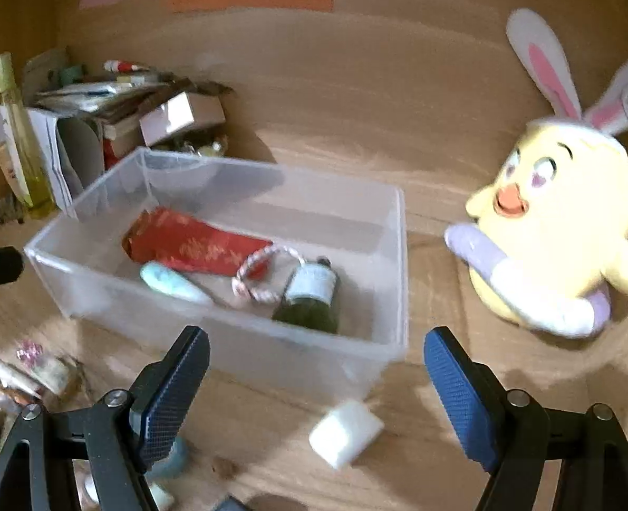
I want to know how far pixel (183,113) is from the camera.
29.2 centimetres

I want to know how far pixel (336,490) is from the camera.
15.5 centimetres

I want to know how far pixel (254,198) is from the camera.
29.5 centimetres

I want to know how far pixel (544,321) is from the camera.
17.3 centimetres

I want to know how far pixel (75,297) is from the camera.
19.3 centimetres

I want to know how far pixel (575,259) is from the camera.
17.1 centimetres

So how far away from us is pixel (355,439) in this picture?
14.8 centimetres

